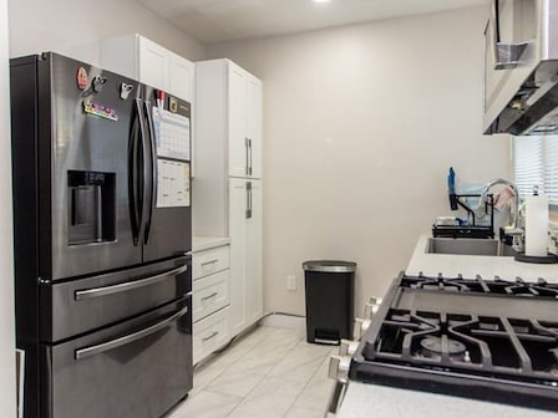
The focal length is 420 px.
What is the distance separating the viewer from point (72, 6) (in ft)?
8.19

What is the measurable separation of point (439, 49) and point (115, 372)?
3058 mm

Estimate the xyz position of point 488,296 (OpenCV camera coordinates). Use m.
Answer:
(0.56, 0.23, 1.11)

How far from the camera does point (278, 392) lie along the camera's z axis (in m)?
2.54

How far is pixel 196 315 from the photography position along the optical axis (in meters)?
2.70

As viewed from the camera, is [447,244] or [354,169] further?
[354,169]

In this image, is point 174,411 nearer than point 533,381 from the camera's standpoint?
No

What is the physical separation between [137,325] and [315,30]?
9.02 feet

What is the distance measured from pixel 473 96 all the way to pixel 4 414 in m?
3.32

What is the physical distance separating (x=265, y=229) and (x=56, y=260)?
2.30 meters

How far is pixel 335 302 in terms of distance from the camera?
131 inches

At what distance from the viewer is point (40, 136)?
1597 millimetres

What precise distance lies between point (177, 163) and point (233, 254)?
107 centimetres

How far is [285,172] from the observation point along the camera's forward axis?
371cm

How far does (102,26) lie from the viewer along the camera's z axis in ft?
8.92

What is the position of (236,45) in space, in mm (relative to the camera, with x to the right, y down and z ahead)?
(-388, -1491, 3790)

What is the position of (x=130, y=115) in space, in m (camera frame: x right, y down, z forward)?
(-0.67, -0.43, 1.92)

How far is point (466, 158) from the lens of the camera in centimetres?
317

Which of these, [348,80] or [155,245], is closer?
[155,245]

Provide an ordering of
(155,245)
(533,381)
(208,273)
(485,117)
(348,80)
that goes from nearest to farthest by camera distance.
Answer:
(533,381) → (485,117) → (155,245) → (208,273) → (348,80)

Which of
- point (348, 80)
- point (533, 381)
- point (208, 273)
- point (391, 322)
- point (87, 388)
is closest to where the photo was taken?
point (533, 381)

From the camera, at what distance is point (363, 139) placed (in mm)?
3459

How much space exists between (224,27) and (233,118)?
0.89 meters
